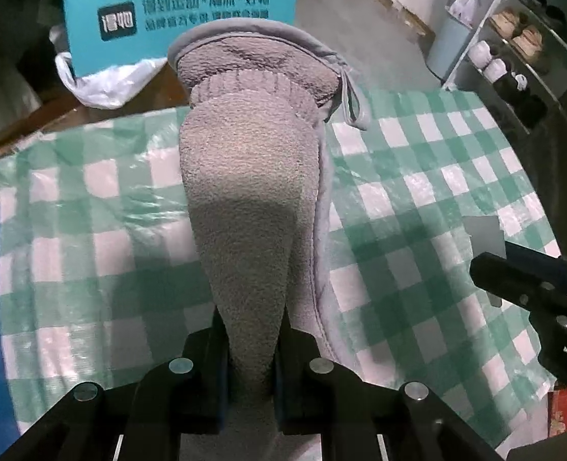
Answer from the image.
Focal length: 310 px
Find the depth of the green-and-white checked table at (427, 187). The green-and-white checked table at (427, 187) sits about 30.9 centimeters away.
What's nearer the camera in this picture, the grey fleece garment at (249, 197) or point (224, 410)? Point (224, 410) is in front.
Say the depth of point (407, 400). Around 6.5 centimeters.
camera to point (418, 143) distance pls About 32.6 centimeters from the camera.
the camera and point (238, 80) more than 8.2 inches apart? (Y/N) N
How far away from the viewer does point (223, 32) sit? Its depth is about 9.9 centimeters.
